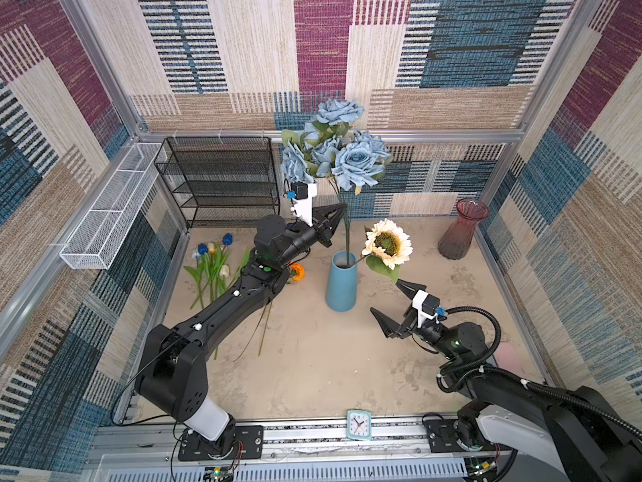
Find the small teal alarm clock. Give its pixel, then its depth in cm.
(358, 422), 75.7 cm
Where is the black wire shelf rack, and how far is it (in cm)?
(215, 182), 112.1 cm
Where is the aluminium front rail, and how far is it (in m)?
(395, 452), 0.737 m
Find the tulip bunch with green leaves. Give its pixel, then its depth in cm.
(210, 267), 106.6 cm
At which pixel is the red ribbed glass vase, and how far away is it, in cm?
(455, 244), 106.9 cm
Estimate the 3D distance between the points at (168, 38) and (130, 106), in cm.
24.1
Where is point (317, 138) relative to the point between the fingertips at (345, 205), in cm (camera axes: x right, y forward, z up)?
-6.5, -8.3, 12.6
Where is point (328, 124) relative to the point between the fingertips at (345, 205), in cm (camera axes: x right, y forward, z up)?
-4.2, -10.4, 14.5
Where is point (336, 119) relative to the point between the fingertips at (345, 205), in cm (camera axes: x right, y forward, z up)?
-2.8, -12.3, 14.8
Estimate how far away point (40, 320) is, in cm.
61.8
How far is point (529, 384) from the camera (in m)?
0.524
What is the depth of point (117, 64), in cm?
81.1
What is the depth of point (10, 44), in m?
0.568
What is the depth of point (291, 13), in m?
0.730
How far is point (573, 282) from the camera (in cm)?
80.7
